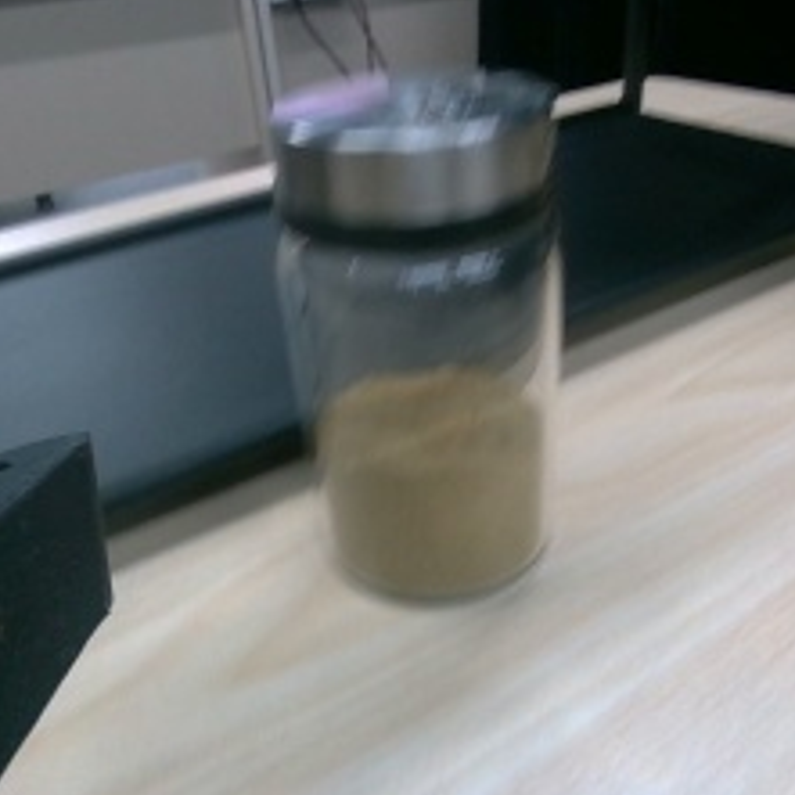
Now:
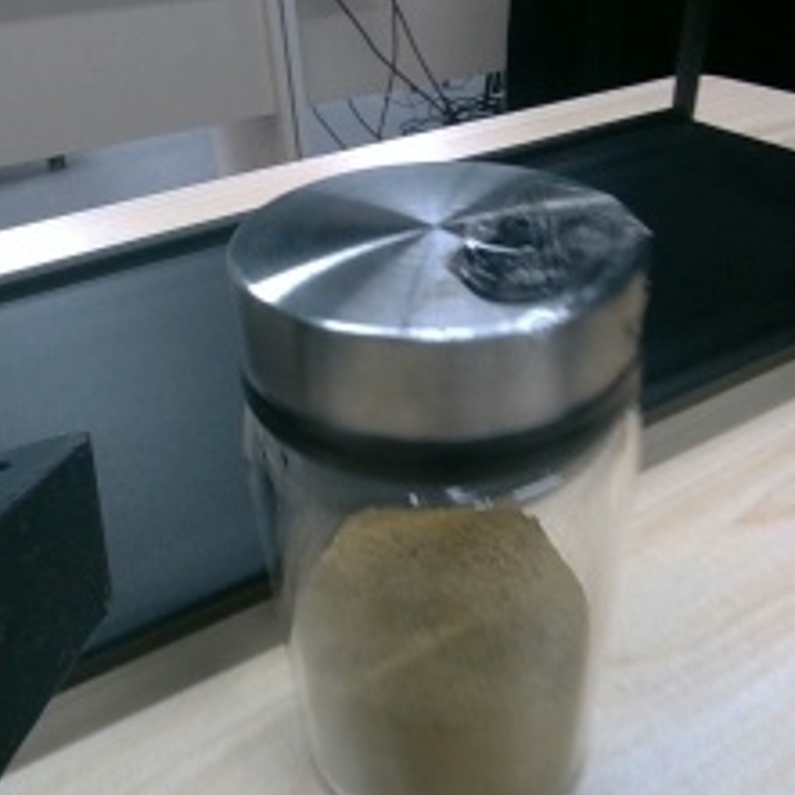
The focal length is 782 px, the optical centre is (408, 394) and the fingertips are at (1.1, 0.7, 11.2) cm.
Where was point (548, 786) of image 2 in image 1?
[516, 548]
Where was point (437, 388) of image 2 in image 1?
[411, 187]
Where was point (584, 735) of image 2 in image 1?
[542, 522]
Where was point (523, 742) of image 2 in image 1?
[494, 510]
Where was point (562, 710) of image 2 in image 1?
[525, 488]
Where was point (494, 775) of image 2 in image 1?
[473, 534]
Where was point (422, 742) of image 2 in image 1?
[418, 507]
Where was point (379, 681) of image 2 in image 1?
[384, 461]
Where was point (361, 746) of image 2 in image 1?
[371, 512]
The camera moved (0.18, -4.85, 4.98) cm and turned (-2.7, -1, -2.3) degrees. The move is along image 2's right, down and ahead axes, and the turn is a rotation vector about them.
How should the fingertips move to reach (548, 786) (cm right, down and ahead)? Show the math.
Same point in image 1: (516, 548)
Lens distortion: small
Corrected for the turn = (516, 548) rotated by (2.7, 1, 2.3) degrees = (523, 515)
Disparity in y = 515 - 786 = -271 px
Pixels from centre = 515 - 394 = 121 px
Depth = (focal length * move down - pixels from centre * move ahead) / disparity = (782 * (-4.85) - 121 * 4.98) / (-271) = (-3792.7 - 602.58) / (-271) = -4395.28 / (-271) = 16.2 cm
Right of the camera = (x - centre x) * depth / focal length = (548 - 408) * 16.2 / 782 = 2.9 cm
Down from the camera = (y - centre y) * depth / focal length = (786 - 394) * 16.2 / 782 = 8.1 cm
Offset = (right, down, depth) - fingertips = (2.9, 8.1, 16.2) - (1.1, 0.7, 11.2) = (1.8, 7.4, 5.0) cm
Would the fingertips close on that exact spot? no
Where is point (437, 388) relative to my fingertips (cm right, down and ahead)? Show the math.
Same point in image 1: (411, 187)
Lens distortion: small
Corrected for the turn = (411, 187) rotated by (2.7, 1, 2.3) degrees = (434, 148)
Disparity in y = 148 - 388 = -240 px
Pixels from centre = 148 - 394 = -246 px
Depth = (focal length * move down - pixels from centre * move ahead) / disparity = (782 * (-4.85) - (-246) * 4.98) / (-240) = (-3792.7 - (-1225.08)) / (-240) = -2567.62 / (-240) = 10.7 cm
Right of the camera = (x - centre x) * depth / focal length = (437 - 408) * 10.7 / 782 = 0.4 cm
Down from the camera = (y - centre y) * depth / focal length = (388 - 394) * 10.7 / 782 = -0.1 cm
Offset = (right, down, depth) - fingertips = (0.4, -0.1, 10.7) - (1.1, 0.7, 11.2) = (-0.7, -0.8, -0.5) cm
Would the fingertips close on that exact spot? yes
